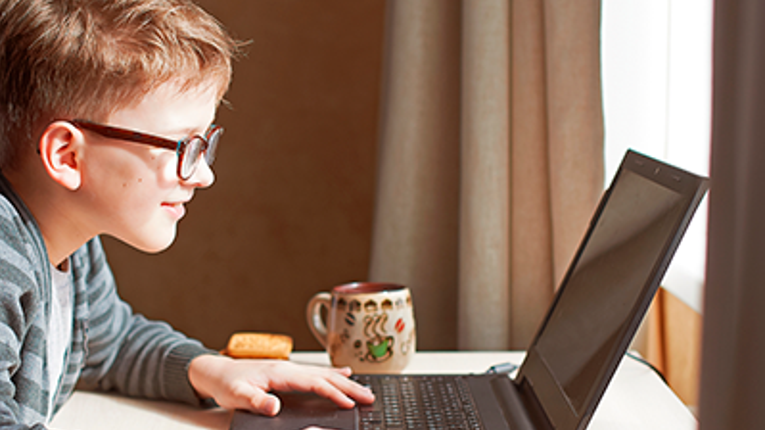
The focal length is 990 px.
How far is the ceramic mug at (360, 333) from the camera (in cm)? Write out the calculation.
Edge pixels: (307, 323), (415, 323)
Actual size ≈ 12.9 cm
Size in pixels = 415 − 307 = 108 px
Depth = focal length × actual size ÷ size in pixels = 990 × 12.9 ÷ 108 = 118.2 cm
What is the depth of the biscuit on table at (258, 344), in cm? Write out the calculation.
Edge pixels: (226, 345), (293, 346)
Actual size ≈ 8.2 cm
Size in pixels = √((293 − 226)² + (346 − 345)²) = 67 px
Depth = focal length × actual size ÷ size in pixels = 990 × 8.2 ÷ 67 = 121.2 cm
